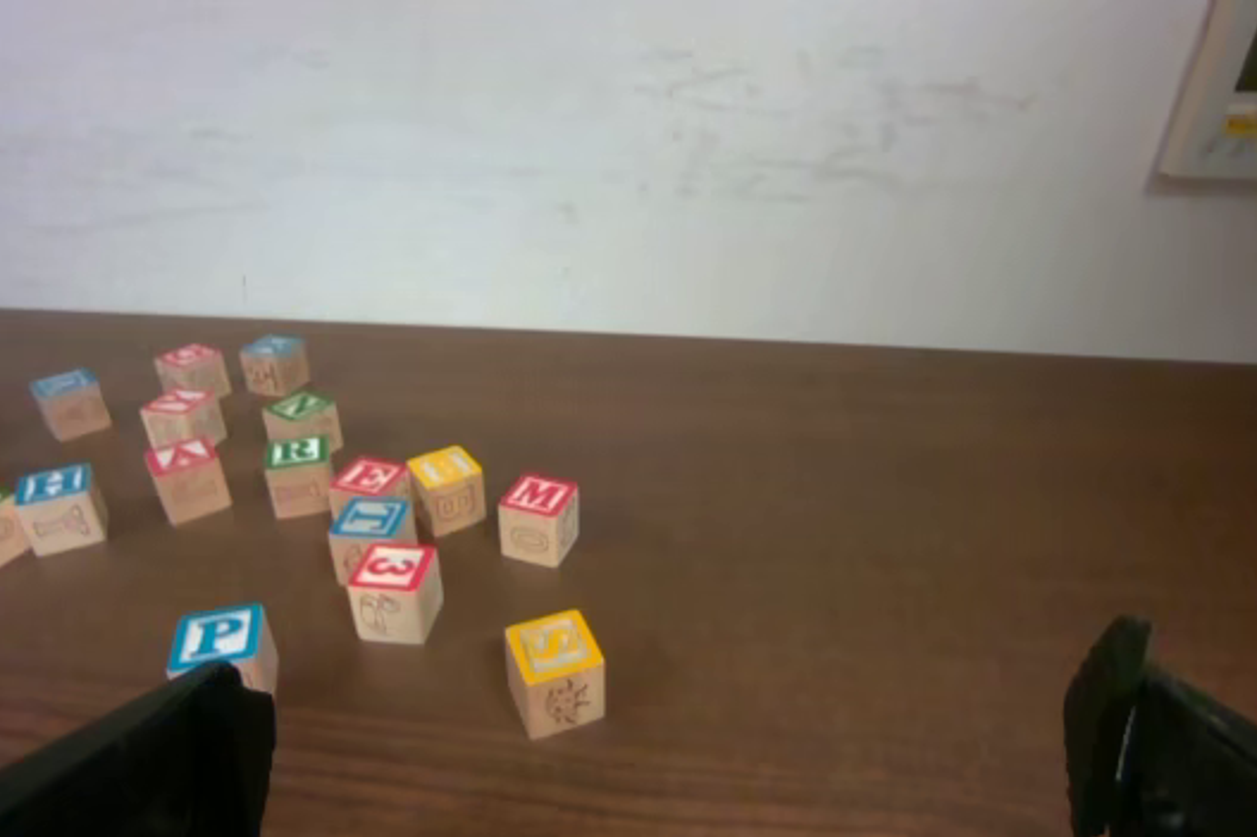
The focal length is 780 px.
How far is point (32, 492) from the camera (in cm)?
37.2
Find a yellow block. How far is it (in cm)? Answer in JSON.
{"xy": [552, 642], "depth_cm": 29.4}
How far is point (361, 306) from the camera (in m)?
0.638
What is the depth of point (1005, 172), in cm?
55.4
